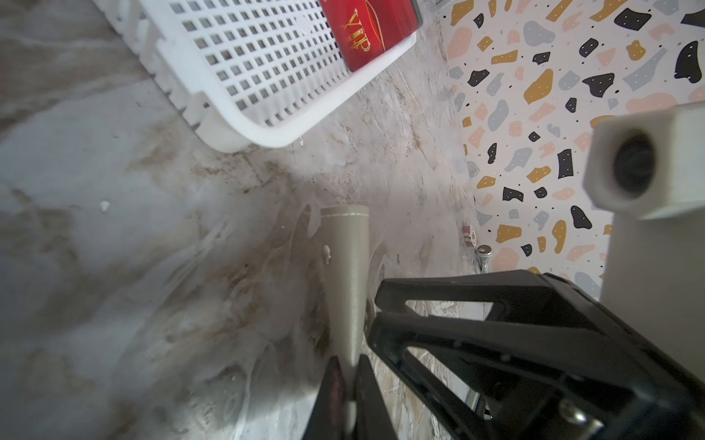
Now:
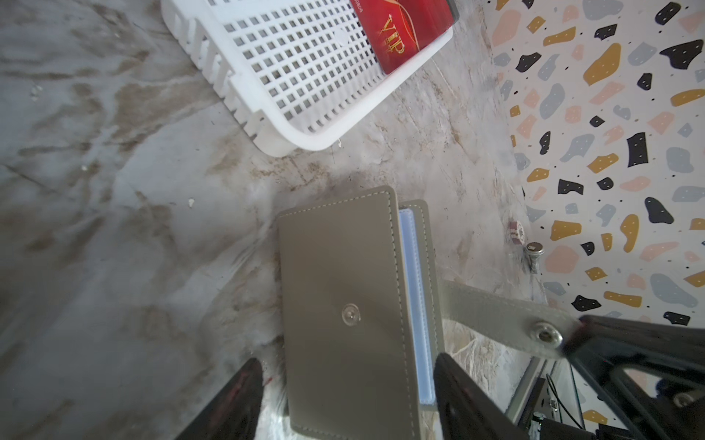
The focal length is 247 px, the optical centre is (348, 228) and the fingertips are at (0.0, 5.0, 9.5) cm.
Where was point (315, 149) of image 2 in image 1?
[273, 146]
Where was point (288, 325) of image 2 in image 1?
[239, 352]
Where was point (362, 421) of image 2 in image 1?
out of view
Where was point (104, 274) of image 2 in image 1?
out of view
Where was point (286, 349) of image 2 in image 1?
[237, 381]
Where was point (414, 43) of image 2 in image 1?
[380, 42]
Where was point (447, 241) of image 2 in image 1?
[410, 246]
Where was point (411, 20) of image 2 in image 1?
[377, 18]
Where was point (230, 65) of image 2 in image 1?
[160, 31]
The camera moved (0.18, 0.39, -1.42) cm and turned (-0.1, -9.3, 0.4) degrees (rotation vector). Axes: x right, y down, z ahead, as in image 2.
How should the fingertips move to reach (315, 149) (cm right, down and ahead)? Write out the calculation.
Match in image 1: (273, 146)
Lens distortion: small
With the camera's turn undone = (273, 146) rotated by (0.1, 9.3, -0.4) degrees = (315, 149)
Shift in x = 315 - 315 = 0 px, too small to triangulate
Depth by eye ~ 11.4 cm
Right of the camera ~ -1.5 cm
Down from the camera ~ -3.4 cm
Offset = (right, down, depth) - fingertips = (-1.5, -3.4, 11.4) - (0.0, 5.0, 9.5) = (-1.5, -8.4, 1.9) cm
Would the fingertips close on that exact spot? no
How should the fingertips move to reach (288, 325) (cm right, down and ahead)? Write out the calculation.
Match in image 1: (239, 352)
Lens distortion: small
With the camera's turn undone = (239, 352) rotated by (0.1, 9.3, -0.4) degrees = (285, 345)
Shift in y = 345 - 325 = 20 px
Pixels from centre = 345 - 228 = 117 px
Depth = (focal length * move down - pixels from centre * move ahead) / shift = (247 * 0.39 - 117 * (-1.42)) / 20 = (96.33 - (-166.14)) / 20 = 262.47 / 20 = 13.1 cm
Right of the camera ~ -3.2 cm
Down from the camera ~ 4.8 cm
Offset = (right, down, depth) - fingertips = (-3.2, 4.8, 13.1) - (0.0, 5.0, 9.5) = (-3.2, -0.2, 3.6) cm
Would the fingertips close on that exact spot? no
